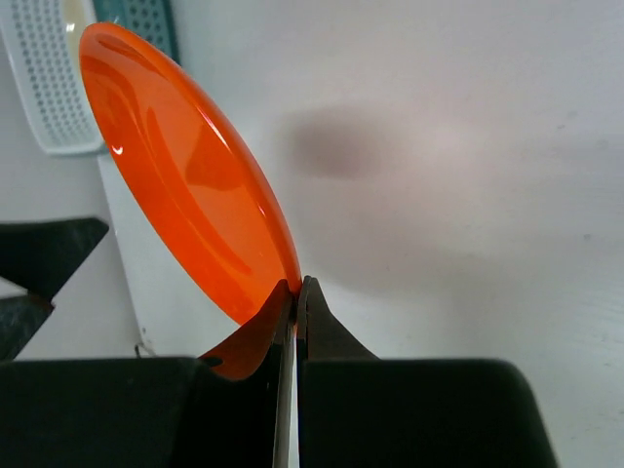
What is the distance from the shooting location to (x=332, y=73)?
26.4cm

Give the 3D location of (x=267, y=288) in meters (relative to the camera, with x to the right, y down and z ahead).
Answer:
(-0.022, 0.024, 0.183)

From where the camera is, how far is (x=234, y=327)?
469 millimetres

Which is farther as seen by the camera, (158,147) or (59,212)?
(59,212)

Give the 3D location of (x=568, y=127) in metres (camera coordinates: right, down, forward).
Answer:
(0.118, -0.050, 0.176)

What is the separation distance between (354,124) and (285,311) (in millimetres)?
187

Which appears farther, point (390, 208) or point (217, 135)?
point (390, 208)

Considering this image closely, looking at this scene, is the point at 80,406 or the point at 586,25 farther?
the point at 586,25

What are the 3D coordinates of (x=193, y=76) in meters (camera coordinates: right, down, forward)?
(-0.122, -0.162, 0.388)

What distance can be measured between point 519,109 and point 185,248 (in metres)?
0.190

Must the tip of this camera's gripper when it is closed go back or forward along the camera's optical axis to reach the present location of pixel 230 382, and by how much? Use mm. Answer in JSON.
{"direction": "back", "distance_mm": 107}

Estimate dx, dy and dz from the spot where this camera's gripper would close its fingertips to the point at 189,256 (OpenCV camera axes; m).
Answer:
(-0.066, -0.008, 0.070)

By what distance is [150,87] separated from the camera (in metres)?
0.155

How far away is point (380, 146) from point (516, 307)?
5.01 inches

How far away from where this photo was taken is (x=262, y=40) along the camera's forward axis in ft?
0.996

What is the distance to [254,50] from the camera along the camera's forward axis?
313 mm

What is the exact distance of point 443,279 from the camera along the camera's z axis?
246 mm

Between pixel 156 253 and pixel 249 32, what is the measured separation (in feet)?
1.268

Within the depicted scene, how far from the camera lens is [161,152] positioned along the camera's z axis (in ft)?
0.622

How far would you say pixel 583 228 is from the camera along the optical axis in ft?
0.599

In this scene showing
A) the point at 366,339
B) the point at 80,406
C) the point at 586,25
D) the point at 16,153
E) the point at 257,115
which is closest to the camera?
the point at 80,406

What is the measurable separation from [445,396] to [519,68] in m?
0.200

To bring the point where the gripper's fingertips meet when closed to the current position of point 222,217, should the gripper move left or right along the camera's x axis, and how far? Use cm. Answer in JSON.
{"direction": "left", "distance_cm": 3.8}

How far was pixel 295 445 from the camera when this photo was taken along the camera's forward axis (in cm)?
6.4

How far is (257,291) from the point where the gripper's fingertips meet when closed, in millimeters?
49

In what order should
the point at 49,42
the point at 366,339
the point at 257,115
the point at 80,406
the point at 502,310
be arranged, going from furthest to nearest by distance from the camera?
the point at 49,42
the point at 257,115
the point at 366,339
the point at 502,310
the point at 80,406

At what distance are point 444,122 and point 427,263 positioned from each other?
3.50 inches
